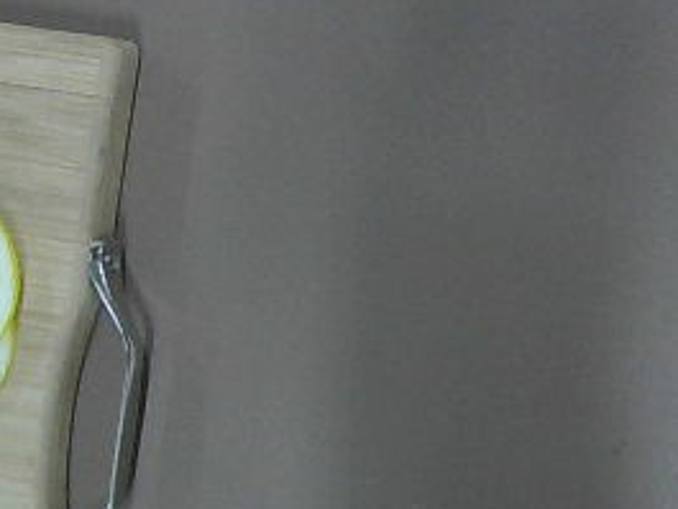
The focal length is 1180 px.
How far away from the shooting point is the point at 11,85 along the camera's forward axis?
0.380 m

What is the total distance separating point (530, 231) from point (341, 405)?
8.1 cm

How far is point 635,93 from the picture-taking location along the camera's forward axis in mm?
345

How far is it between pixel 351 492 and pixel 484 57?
14.1 centimetres

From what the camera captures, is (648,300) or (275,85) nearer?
(648,300)

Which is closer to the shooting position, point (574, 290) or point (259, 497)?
point (574, 290)

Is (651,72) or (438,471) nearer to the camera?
(651,72)

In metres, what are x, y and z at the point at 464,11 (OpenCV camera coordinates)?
(0.038, -0.074, 0.356)

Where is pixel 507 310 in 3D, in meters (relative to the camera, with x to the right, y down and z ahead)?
(0.051, 0.017, 0.363)

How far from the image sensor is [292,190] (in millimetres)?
377

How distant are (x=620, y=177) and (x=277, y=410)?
0.130m

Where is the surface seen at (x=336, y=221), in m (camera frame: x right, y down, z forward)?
(-0.001, -0.010, 0.375)

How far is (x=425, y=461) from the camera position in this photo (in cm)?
37.5

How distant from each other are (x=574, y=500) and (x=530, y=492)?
0.044 feet

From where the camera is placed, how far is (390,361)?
37.5 cm

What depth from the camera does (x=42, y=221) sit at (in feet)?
1.252

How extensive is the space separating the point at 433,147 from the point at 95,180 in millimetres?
103

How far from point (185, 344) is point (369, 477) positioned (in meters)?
0.072

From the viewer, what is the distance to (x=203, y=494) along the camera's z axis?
39.6cm

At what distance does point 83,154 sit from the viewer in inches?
14.80

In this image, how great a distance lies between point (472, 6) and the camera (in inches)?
13.99
